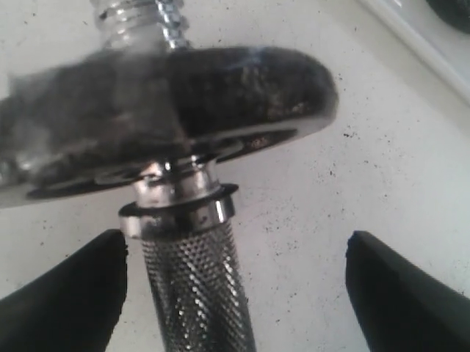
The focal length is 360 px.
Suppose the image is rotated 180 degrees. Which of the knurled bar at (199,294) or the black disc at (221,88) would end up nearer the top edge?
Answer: The knurled bar.
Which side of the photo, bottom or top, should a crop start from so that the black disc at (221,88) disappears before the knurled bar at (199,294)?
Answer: Top.
